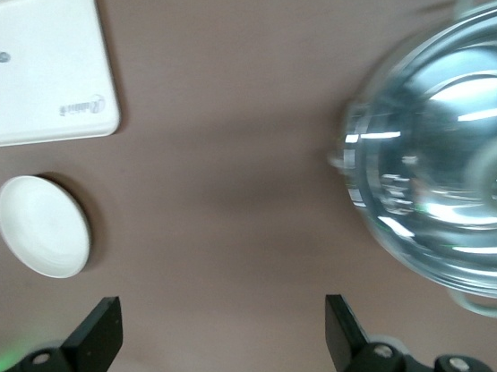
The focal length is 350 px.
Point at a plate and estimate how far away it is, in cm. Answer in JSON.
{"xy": [42, 224], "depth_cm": 62.8}
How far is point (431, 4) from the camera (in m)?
0.36
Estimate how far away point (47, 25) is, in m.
0.50
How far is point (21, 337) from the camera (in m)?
0.77
